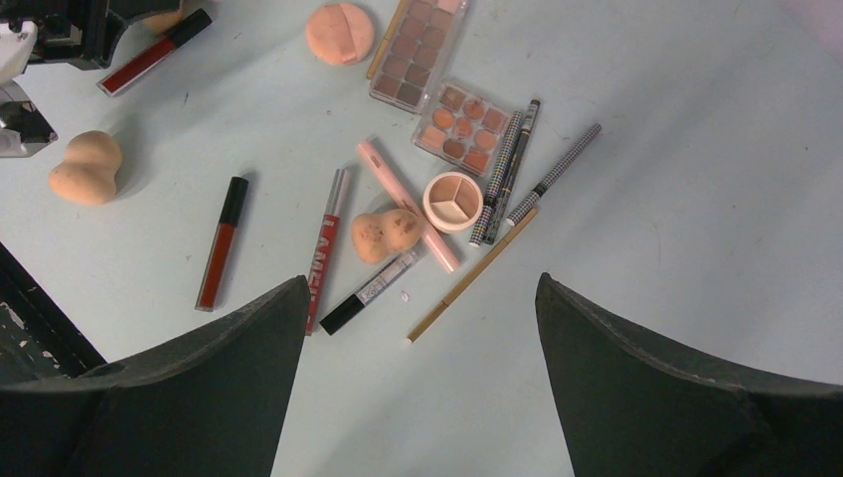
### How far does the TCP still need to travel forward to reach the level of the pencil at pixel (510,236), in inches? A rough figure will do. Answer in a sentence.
Along the gripper's pointing direction, the pencil at pixel (510,236) lies ahead of the fingertips by 6 inches.

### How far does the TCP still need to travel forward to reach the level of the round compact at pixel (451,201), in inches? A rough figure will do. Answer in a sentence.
Along the gripper's pointing direction, the round compact at pixel (451,201) lies ahead of the fingertips by 6 inches.

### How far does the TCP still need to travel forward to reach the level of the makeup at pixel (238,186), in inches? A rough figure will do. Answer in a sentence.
Along the gripper's pointing direction, the makeup at pixel (238,186) lies ahead of the fingertips by 6 inches.

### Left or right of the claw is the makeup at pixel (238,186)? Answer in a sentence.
The side of the gripper that the makeup at pixel (238,186) is on is the left.

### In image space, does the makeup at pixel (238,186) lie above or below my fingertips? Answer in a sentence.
In the frame, the makeup at pixel (238,186) is above the fingertips.

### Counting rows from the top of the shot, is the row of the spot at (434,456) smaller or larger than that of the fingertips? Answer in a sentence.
The row number is larger for the spot at (434,456).

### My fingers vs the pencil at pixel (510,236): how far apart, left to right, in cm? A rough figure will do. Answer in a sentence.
Measured left/right from the fingertips, the pencil at pixel (510,236) sits 7 centimeters to the right.

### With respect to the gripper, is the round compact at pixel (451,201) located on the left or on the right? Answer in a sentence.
Relative to the end effector, the round compact at pixel (451,201) falls on the right.

